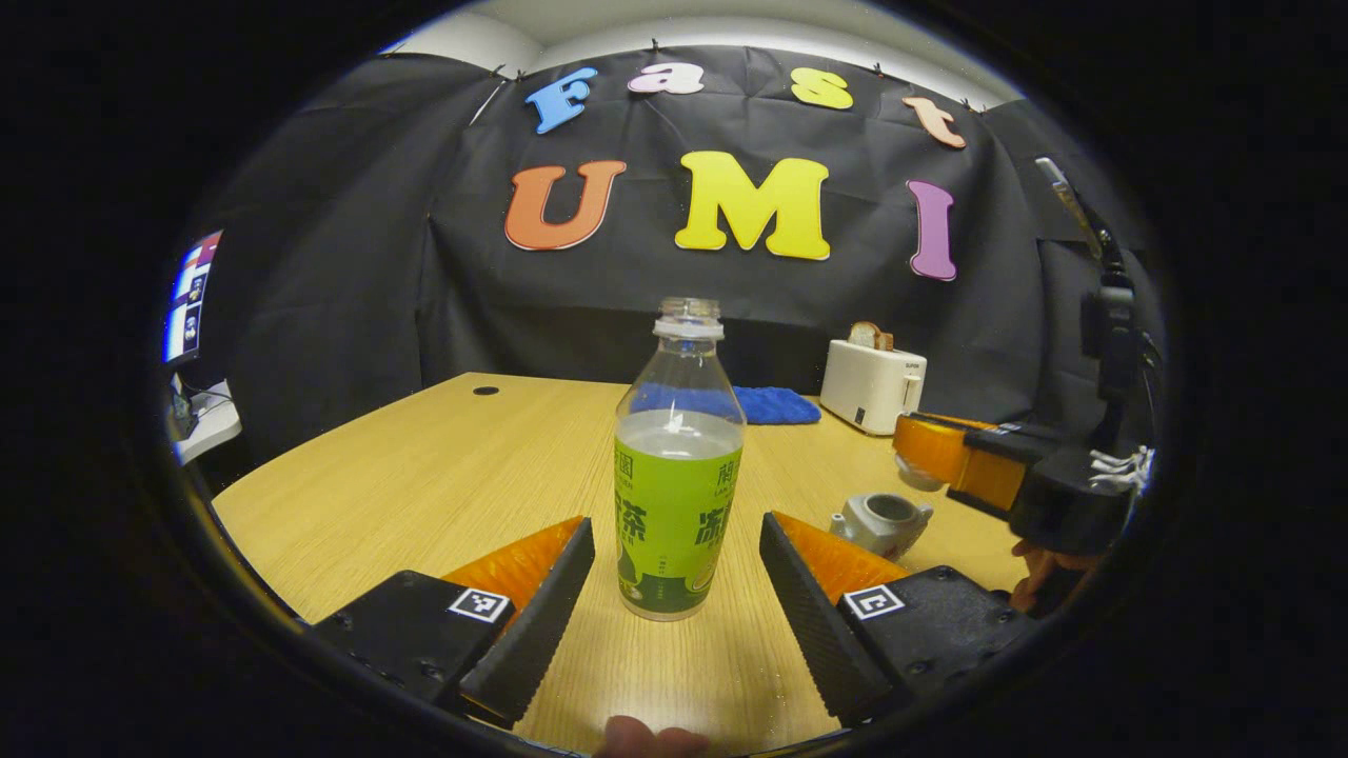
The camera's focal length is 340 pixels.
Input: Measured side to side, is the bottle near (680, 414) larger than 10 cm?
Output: no
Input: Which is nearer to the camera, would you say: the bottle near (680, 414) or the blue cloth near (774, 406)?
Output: the bottle
